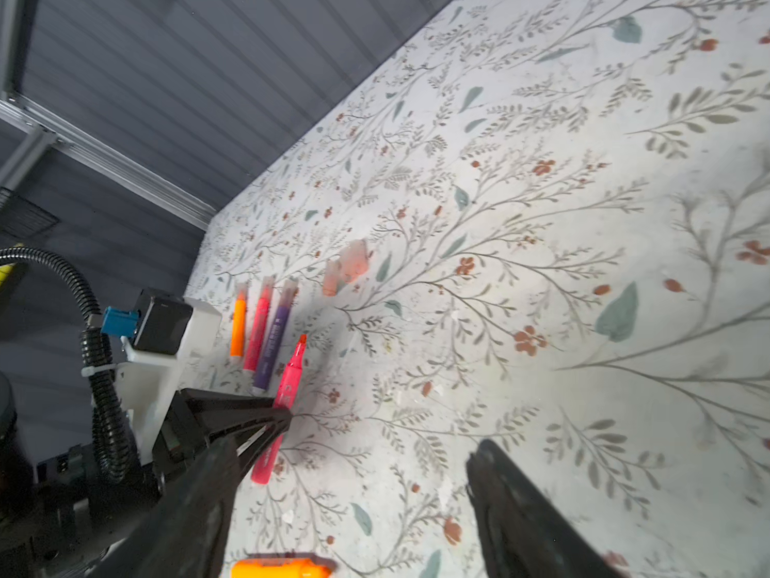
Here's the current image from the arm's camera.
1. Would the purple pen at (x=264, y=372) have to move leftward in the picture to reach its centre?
no
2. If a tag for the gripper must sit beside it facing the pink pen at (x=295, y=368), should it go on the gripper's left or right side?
left
